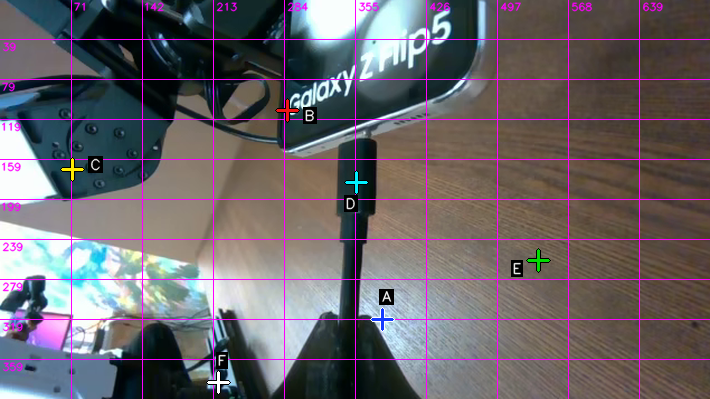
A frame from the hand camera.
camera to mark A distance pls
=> 0.304 m
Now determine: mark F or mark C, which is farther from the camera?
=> mark F
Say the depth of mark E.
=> 0.213 m
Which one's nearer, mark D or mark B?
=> mark D
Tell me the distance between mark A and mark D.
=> 0.238 m
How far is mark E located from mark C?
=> 0.281 m
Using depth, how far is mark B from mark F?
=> 0.460 m
